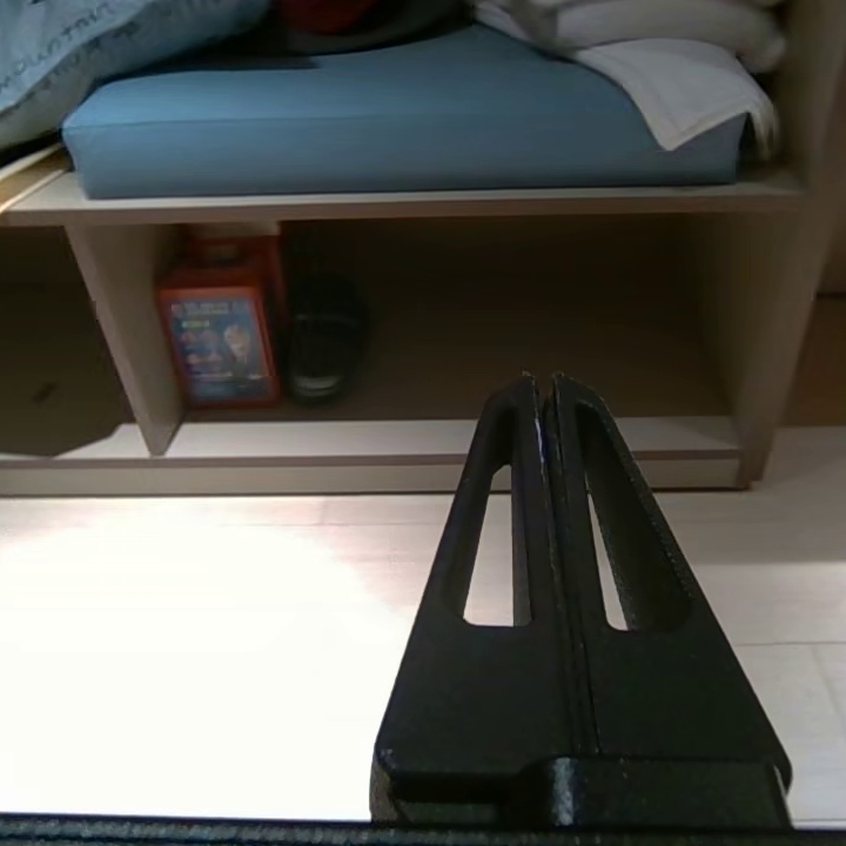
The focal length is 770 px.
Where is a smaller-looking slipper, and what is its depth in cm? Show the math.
Location: (328, 309)
Edges: (290, 338), (366, 340)
Size in the image = sqrt((366 - 290)^2 + (340 - 338)^2) = 76 px
Physical size ≈ 11.4 cm
Depth = focal length * physical size / size in the image = 770 * 11.4 / 76 = 115.5 cm
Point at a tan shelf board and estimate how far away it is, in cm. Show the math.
Location: (767, 192)
Edges: (25, 200), (800, 196)
Size in the image = sqrt((800 - 25)^2 + (200 - 196)^2) = 775 px
Physical size ≈ 83.7 cm
Depth = focal length * physical size / size in the image = 770 * 83.7 / 775 = 83.2 cm
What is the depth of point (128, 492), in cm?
107.4
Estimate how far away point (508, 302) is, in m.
1.318
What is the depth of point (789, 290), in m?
0.875
